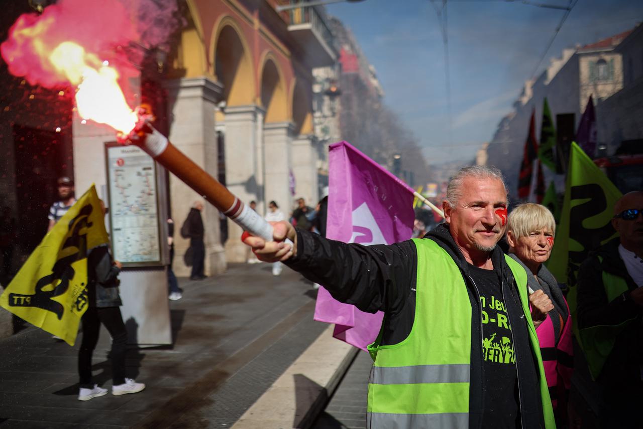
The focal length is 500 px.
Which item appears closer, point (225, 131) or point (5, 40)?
point (5, 40)

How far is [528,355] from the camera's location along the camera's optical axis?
6.64 feet

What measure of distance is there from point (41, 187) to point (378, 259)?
2.97 metres

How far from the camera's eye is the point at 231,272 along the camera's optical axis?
42.0 ft

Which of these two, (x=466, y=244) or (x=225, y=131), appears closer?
(x=466, y=244)

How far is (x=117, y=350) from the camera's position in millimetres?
4512

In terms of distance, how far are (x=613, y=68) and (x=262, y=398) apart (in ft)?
22.8

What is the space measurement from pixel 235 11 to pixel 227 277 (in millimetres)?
7413

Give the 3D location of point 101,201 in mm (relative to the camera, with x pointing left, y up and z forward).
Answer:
(2113, 121, 4812)

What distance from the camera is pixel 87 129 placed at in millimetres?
6305

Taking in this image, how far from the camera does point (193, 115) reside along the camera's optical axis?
11.7m

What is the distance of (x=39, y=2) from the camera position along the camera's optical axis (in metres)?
4.20

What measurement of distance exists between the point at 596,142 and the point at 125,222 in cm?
693

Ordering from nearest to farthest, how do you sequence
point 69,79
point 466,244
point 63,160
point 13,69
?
point 466,244, point 69,79, point 13,69, point 63,160

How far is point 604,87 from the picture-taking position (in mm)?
8328

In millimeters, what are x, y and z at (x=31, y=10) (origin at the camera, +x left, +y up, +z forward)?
(2590, 1821, 4469)

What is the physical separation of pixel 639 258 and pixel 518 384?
4.63 ft

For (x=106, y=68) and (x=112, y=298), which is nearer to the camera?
(x=106, y=68)

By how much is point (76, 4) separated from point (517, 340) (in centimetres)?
383

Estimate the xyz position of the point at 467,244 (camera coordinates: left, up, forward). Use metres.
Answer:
(-0.61, -0.12, 2.11)

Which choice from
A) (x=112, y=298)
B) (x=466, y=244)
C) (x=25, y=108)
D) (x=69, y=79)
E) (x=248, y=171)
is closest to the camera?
(x=466, y=244)

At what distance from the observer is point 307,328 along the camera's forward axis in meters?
6.94

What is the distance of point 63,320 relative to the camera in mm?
4031
